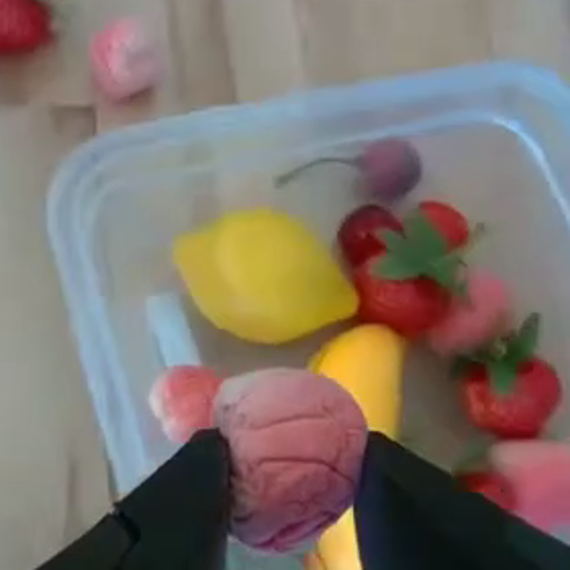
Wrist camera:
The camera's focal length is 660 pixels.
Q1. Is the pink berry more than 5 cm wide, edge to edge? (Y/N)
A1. N.

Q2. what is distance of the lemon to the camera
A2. 20.9 cm.

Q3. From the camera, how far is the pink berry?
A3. 9.2 cm.

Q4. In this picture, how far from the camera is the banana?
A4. 21.2 cm.

